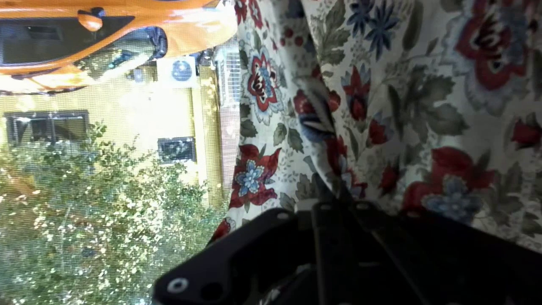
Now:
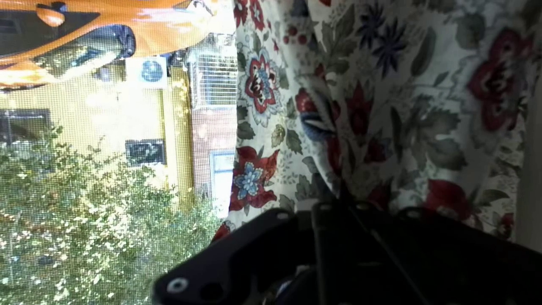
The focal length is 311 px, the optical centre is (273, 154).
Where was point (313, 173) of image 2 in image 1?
moved
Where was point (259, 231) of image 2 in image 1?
on the gripper
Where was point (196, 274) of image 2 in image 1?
on the gripper
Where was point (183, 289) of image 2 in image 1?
on the gripper
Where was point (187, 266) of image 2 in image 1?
on the gripper
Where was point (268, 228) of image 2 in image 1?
on the gripper
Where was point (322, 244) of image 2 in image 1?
on the gripper
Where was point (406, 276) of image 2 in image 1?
on the gripper
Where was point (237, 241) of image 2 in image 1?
on the gripper
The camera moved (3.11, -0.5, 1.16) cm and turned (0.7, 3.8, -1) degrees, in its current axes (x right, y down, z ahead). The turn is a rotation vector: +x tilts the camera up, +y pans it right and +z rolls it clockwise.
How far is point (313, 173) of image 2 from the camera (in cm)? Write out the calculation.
Same point in image 1: it moved, so can't triangulate
Depth by eye ≈ 16.2 cm
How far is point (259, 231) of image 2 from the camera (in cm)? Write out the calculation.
Same point in image 1: it moves with the camera, so can't triangulate
Depth by eye ≈ 10.8 cm
